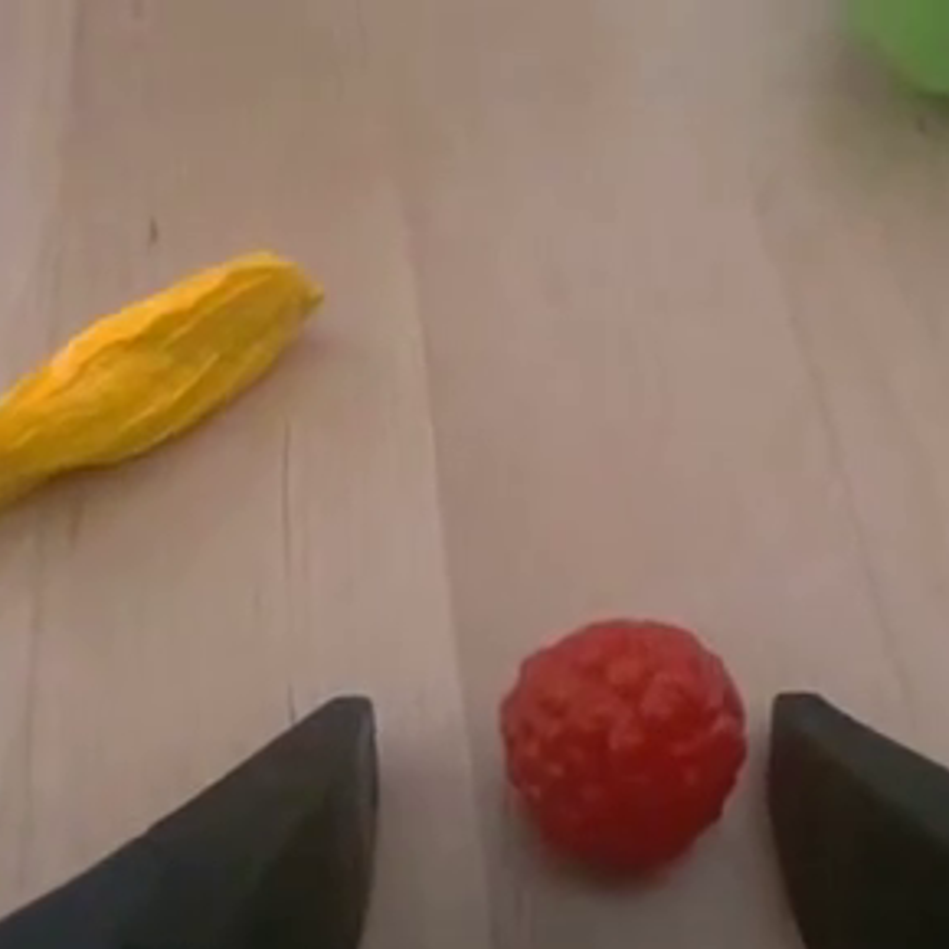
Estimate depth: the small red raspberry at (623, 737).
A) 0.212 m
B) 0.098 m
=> B
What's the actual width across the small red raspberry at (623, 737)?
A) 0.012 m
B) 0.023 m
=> B
